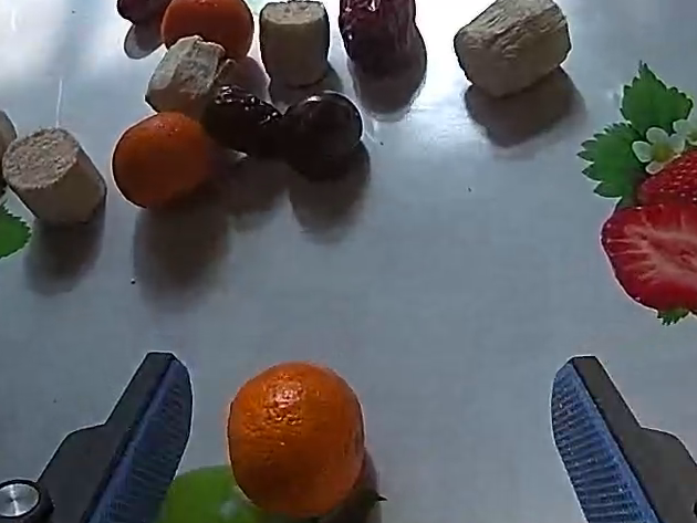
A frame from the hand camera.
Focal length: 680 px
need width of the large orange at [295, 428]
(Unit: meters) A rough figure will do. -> 0.03 m
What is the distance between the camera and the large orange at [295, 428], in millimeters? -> 133 mm
